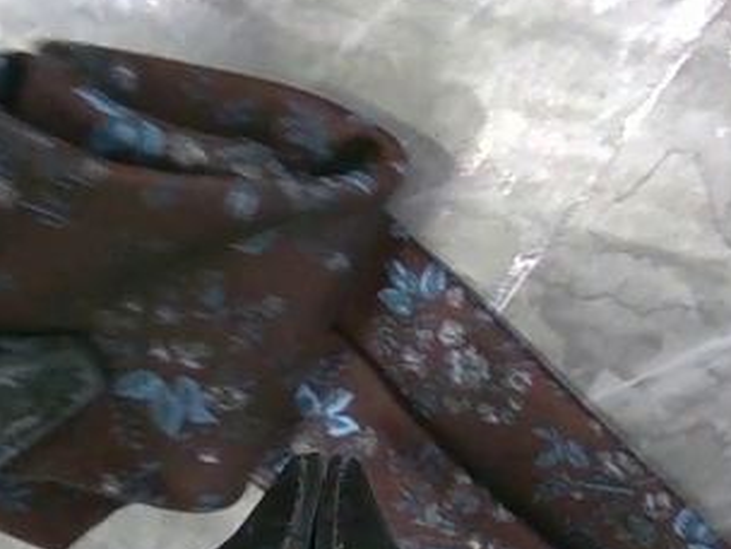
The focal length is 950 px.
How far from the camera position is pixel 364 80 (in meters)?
0.16

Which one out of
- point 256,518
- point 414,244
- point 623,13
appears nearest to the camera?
point 256,518

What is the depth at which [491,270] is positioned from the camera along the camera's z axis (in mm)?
158

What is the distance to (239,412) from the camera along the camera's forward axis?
6.05 inches

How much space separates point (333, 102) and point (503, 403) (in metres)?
0.06

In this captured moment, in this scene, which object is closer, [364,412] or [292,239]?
[292,239]

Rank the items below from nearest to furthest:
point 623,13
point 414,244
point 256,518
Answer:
point 256,518 → point 623,13 → point 414,244

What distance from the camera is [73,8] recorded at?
17.3 cm

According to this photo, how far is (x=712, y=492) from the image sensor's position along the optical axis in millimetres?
155

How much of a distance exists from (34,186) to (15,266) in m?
0.01

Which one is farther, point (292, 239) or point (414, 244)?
point (414, 244)

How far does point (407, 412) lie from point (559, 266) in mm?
38

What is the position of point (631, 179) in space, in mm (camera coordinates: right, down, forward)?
(40, -14, 145)

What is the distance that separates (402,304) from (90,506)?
65 millimetres

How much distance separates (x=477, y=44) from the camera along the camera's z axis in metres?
0.15

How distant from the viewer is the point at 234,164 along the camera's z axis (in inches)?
5.14

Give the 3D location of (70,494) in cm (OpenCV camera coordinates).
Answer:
(-5.1, 3.8, 15.9)

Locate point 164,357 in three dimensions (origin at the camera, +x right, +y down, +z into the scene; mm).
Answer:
(-31, 13, 146)

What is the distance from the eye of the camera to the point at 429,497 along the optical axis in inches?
6.47

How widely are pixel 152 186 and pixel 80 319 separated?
2.8 cm

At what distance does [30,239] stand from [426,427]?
0.254 ft

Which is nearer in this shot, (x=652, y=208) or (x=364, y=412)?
(x=652, y=208)

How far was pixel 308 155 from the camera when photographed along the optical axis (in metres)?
0.14
